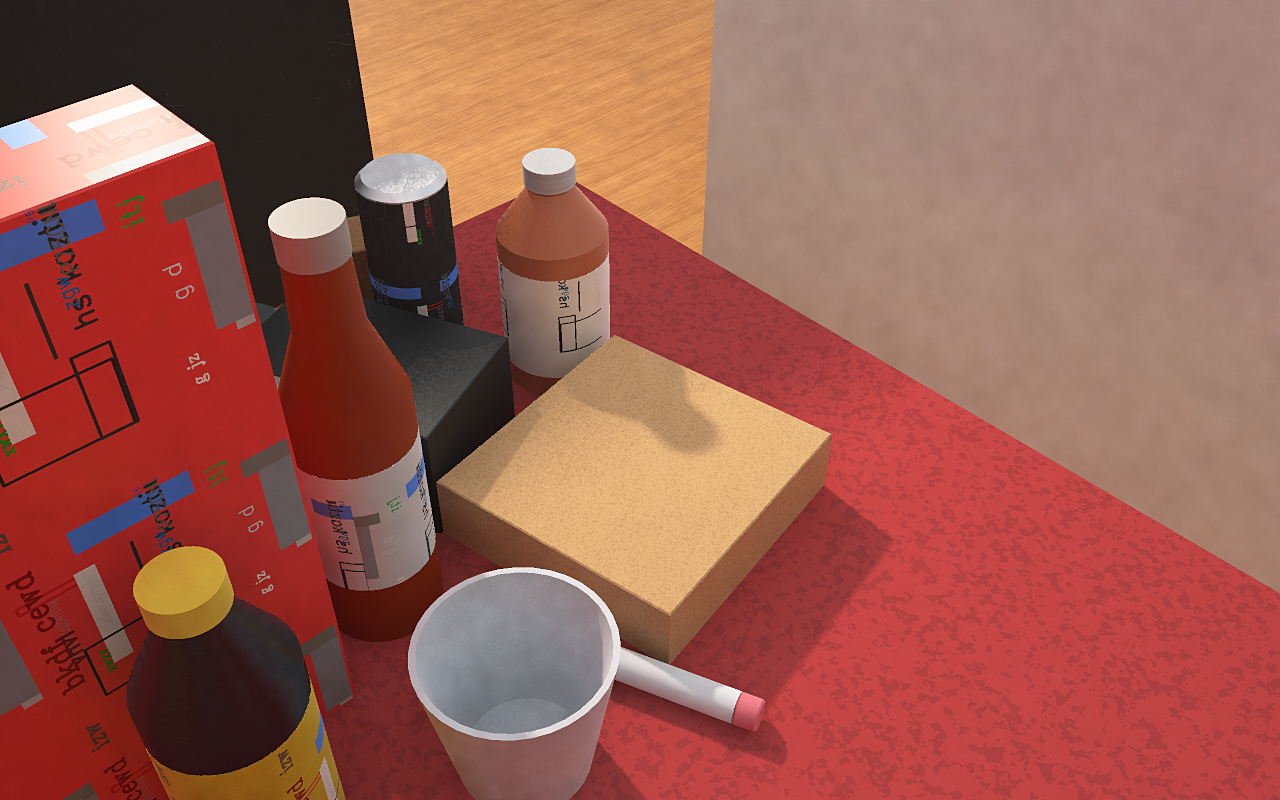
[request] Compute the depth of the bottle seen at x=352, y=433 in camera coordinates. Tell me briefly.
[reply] Estimated at 50.6 cm.
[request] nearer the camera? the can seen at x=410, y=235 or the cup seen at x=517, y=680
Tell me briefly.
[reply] The cup is closer.
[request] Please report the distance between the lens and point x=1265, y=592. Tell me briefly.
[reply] Looks like 62.4 cm.
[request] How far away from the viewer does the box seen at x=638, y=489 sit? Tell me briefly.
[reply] The box seen at x=638, y=489 sits about 62.1 cm away.
